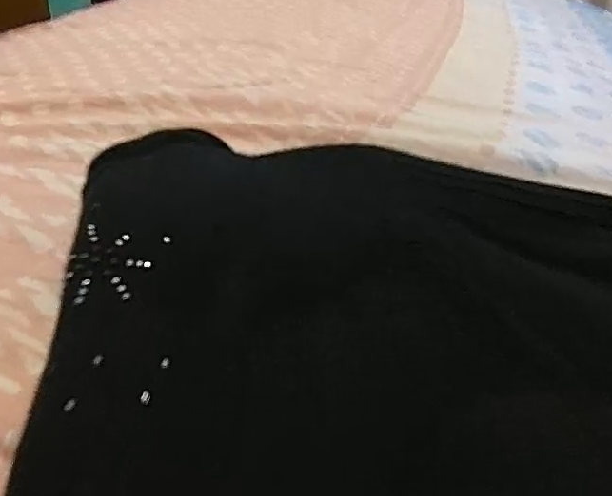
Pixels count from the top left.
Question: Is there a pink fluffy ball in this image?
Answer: no

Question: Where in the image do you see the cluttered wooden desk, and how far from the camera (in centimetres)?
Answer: not visible

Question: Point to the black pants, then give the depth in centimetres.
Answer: (420, 372), 15 centimeters

